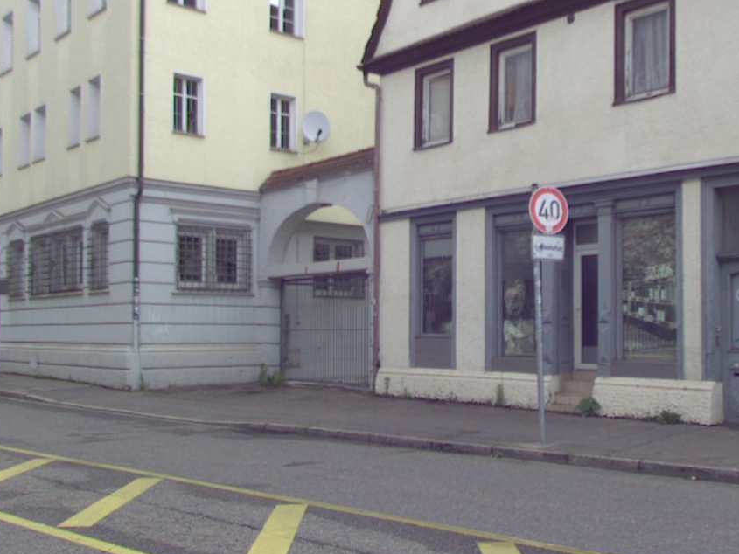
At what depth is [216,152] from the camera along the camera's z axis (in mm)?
20596

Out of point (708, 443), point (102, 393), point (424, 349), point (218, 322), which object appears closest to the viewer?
point (708, 443)

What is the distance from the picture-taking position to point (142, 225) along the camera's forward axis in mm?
19616

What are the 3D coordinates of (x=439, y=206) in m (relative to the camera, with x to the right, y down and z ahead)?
(1.33, -1.30, 16.52)

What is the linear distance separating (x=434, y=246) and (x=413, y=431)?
17.3 feet

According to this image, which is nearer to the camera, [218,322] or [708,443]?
[708,443]

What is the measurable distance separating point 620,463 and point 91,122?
15918 mm

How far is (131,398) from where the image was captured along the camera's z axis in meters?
18.5

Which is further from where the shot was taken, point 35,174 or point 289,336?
point 35,174

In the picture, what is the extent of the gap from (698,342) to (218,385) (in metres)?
11.6

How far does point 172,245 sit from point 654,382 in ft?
37.8

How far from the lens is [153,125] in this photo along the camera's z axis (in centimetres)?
1966

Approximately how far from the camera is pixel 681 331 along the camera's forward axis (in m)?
12.5

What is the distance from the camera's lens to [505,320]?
15360 mm

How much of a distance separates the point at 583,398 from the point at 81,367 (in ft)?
40.7

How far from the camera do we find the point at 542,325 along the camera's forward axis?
48.2ft

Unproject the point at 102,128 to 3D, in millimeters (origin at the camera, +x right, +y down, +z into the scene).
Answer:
(-6011, -3255, 20318)

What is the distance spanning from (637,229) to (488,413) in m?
3.75

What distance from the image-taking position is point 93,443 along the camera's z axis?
464 inches

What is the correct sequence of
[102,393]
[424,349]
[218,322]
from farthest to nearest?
[218,322] → [102,393] → [424,349]

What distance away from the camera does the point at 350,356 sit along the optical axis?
22.9 m

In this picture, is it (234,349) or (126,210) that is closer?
(126,210)

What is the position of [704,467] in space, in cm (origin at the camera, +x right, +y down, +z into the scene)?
(354, 196, 898)
